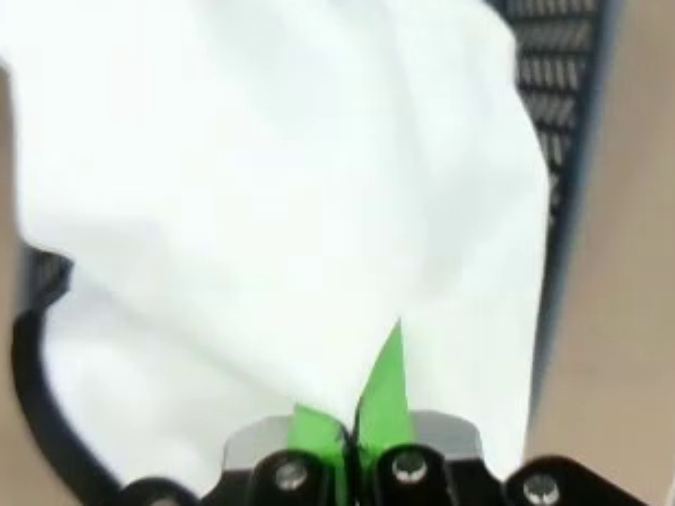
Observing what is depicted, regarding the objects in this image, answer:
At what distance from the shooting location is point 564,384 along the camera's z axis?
484 mm

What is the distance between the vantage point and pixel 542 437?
0.49m

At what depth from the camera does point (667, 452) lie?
511 millimetres

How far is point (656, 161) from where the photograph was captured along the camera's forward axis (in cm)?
46.0

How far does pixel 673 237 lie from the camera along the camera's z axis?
1.553 ft
